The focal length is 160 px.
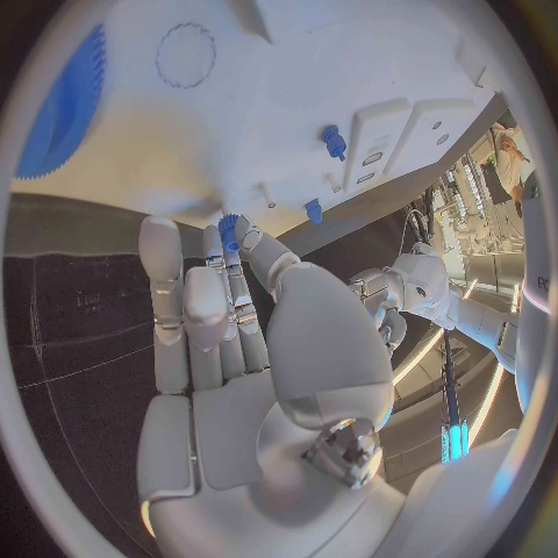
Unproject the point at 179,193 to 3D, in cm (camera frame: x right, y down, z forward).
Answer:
(-6.8, -5.0, 9.6)

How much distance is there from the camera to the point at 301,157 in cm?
11.3

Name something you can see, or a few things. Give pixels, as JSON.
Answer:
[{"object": "large blue gear", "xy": [64, 98]}]

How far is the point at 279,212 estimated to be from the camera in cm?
19.5

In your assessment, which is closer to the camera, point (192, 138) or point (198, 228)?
point (192, 138)

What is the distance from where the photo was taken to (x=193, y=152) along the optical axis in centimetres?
7.3

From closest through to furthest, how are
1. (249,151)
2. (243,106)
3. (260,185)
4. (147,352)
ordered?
(243,106), (249,151), (260,185), (147,352)

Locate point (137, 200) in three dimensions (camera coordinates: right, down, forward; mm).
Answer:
(-93, -43, 78)

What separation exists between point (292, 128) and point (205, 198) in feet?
0.258

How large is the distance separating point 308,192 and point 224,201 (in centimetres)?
9.8

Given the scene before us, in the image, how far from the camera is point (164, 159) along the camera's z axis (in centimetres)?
6.7

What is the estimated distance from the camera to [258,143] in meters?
0.087

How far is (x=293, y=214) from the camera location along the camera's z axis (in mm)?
216

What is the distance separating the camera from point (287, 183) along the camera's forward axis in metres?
0.142

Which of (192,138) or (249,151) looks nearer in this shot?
(192,138)

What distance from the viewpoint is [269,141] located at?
8.8 centimetres

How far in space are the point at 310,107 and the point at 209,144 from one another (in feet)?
0.205

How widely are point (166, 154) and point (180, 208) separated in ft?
0.163
